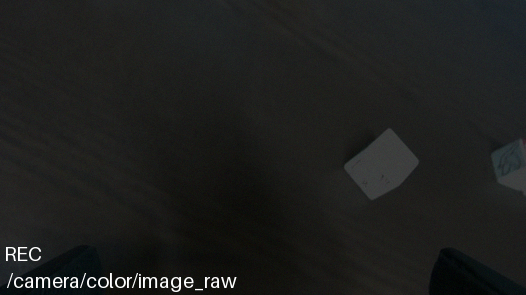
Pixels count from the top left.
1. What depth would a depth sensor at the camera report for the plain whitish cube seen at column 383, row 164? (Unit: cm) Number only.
23.1
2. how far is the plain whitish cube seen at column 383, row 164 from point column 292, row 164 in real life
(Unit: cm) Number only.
5.8
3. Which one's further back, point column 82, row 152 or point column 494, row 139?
point column 494, row 139
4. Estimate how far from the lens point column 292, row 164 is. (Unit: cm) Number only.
23.8
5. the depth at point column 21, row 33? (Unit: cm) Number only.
20.6
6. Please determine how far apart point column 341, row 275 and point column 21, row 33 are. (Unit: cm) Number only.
23.5
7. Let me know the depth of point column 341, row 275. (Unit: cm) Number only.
21.5
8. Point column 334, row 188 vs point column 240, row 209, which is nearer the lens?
point column 240, row 209
